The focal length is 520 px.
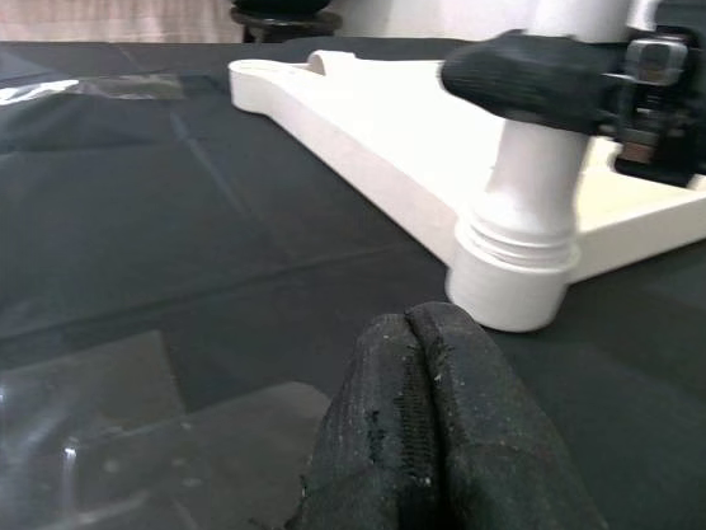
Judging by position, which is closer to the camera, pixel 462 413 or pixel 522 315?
pixel 462 413

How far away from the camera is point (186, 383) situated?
0.712 feet

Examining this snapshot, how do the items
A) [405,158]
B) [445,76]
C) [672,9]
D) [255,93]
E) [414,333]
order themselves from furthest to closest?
[255,93] > [405,158] > [445,76] > [672,9] > [414,333]

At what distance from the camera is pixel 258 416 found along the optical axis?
0.677ft

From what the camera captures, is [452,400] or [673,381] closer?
[452,400]

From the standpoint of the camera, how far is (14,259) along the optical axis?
0.907 feet

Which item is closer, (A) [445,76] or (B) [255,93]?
(A) [445,76]

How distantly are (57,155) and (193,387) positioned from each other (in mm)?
255

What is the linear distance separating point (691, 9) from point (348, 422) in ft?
0.579

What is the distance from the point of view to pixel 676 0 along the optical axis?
0.166m

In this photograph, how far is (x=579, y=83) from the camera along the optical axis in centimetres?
18.3

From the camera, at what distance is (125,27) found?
1127mm

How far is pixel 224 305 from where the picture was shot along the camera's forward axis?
260mm

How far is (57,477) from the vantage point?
177 millimetres

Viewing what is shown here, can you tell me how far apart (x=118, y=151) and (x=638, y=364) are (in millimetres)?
369

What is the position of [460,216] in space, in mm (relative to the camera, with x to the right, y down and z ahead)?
(56, -25, 275)

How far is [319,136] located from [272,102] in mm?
92

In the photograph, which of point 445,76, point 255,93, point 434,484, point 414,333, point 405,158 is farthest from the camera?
point 255,93

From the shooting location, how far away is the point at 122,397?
0.208 m

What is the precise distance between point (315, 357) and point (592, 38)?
6.58 inches

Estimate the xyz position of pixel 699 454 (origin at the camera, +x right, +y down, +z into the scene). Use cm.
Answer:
(13.9, 7.6, 20.4)

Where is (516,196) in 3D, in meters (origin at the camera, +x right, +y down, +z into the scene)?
(0.070, -0.029, 0.225)

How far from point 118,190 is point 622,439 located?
32.1cm
